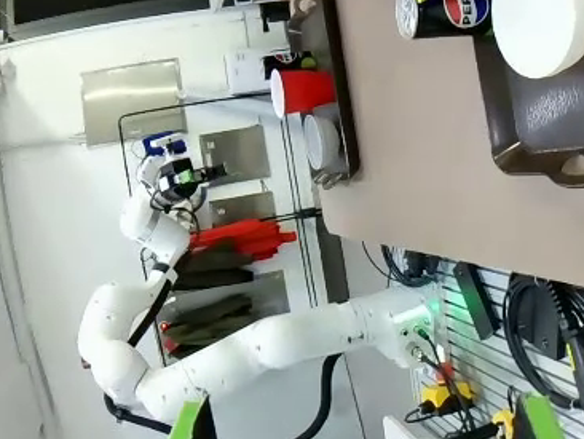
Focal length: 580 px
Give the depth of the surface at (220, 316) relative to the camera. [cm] 476.4 cm.
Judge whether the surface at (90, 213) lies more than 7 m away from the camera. No.
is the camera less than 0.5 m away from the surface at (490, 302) No.
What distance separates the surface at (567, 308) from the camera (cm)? 72.6 cm.
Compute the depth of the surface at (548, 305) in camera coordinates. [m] 0.776 m.
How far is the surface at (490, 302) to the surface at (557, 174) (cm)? 52.8 cm.
